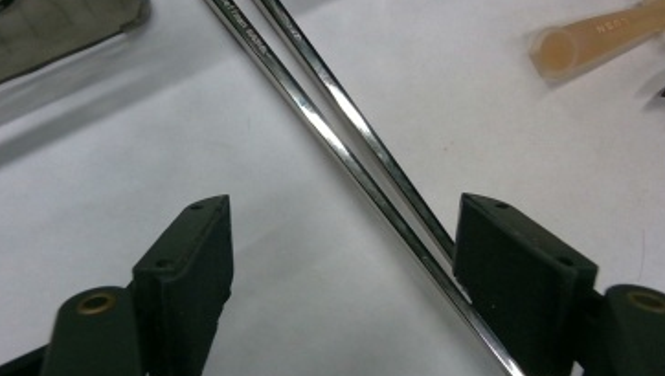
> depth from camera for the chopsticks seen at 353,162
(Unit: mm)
Looks like 150 millimetres.
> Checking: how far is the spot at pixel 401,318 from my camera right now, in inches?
The depth is 5.6 inches.
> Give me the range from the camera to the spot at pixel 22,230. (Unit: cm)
The depth is 11.9 centimetres.
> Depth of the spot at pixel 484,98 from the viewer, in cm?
The camera is 17.0 centimetres from the spot at pixel 484,98.
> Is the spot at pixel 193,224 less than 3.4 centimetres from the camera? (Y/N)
N.
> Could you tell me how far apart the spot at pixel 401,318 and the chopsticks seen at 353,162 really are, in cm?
It comes to 5.9 centimetres.
